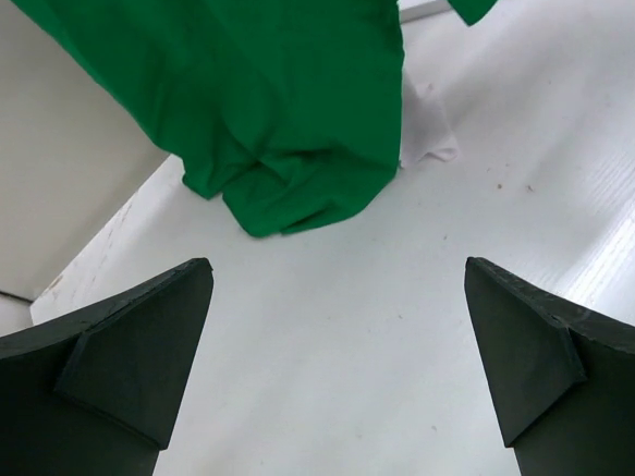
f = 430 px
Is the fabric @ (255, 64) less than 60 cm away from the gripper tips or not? Yes
